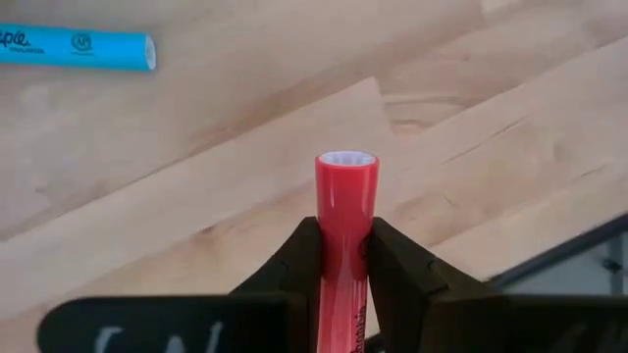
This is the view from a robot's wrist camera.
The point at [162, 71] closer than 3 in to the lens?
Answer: No
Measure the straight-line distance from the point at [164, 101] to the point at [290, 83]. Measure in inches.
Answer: Estimated: 3 in.
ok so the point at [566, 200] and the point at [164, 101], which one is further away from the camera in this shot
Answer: The more distant is the point at [566, 200].
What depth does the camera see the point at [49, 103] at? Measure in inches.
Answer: About 7 in.
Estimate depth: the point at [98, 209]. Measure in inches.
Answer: Close to 8 in.
